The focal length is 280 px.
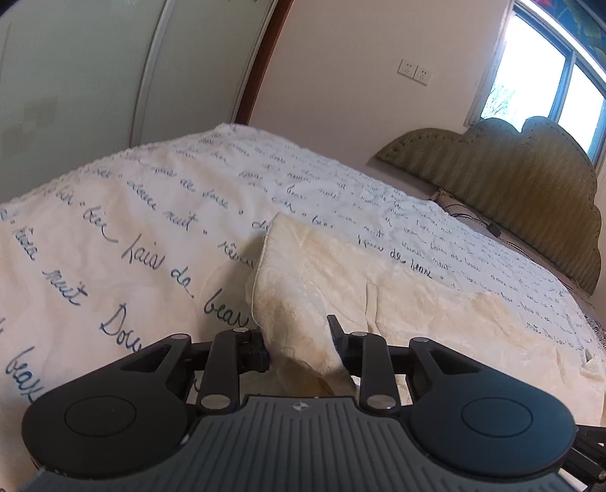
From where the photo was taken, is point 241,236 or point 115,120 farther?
point 115,120

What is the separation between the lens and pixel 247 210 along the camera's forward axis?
31.8 cm

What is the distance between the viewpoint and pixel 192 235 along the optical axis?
24.2cm

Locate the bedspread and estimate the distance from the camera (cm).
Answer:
(125, 212), 22.3 cm

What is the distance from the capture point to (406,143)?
1.341 m

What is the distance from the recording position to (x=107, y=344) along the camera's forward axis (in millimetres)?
130

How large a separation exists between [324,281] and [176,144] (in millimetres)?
385

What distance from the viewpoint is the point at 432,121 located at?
50.47 inches

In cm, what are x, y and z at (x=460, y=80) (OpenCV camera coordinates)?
(87.5, -95.4, 114.0)

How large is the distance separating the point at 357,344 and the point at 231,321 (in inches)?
4.42

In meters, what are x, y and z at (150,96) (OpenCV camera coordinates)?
(-0.475, -0.502, 0.703)

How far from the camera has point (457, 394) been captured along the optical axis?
0.058m

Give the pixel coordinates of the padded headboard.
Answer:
[504, 178]

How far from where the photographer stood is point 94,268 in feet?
0.547

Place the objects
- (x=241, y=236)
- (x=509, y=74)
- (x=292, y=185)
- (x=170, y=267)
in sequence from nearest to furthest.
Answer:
(x=170, y=267)
(x=241, y=236)
(x=292, y=185)
(x=509, y=74)

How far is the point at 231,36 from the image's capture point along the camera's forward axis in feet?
3.049

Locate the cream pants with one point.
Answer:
(322, 280)

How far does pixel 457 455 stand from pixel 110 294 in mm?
199

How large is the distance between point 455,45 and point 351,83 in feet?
2.180

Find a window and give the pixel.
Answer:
(561, 76)

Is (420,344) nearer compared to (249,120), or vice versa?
(420,344)
